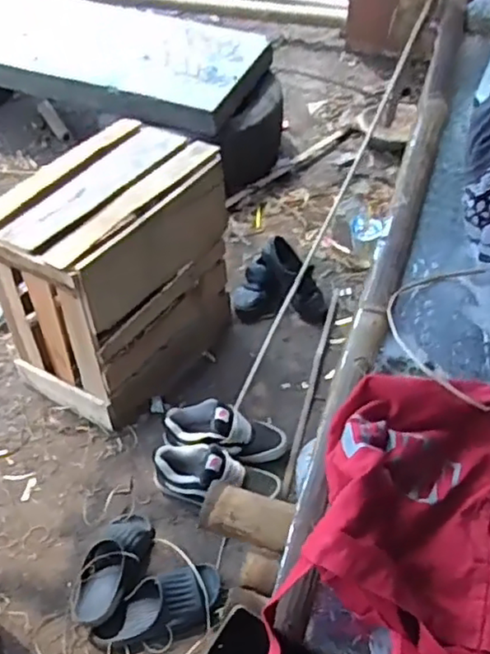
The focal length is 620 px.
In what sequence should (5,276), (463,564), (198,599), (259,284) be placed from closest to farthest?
(463,564) < (198,599) < (5,276) < (259,284)

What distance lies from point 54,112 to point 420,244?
174.6 cm

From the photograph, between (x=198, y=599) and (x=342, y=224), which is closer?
(x=198, y=599)

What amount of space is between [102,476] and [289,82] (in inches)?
69.33

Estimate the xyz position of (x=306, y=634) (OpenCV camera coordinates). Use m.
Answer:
(0.066, 0.323, 0.604)

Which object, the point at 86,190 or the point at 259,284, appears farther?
the point at 259,284

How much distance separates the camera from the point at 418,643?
57.0 cm

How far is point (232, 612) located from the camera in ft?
1.96

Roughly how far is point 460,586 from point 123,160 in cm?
120.7

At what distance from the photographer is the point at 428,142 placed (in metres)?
1.12

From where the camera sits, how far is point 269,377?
1.56m

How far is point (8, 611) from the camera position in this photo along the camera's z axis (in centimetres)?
110.5

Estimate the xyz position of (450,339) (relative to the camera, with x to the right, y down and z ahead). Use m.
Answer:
(0.284, 0.025, 0.887)

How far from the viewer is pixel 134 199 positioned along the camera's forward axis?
1.35 metres

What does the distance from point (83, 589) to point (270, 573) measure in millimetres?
603

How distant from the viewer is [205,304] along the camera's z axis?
1.64 metres

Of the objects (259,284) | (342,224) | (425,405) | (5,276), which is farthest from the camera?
(342,224)

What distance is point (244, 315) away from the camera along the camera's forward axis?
173.3 centimetres

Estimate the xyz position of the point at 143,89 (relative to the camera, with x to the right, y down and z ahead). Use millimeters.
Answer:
(-295, -649, 2071)

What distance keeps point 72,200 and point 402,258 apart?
2.475 ft

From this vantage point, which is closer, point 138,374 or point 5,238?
point 5,238

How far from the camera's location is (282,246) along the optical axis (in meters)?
1.79

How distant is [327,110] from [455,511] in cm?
197.4
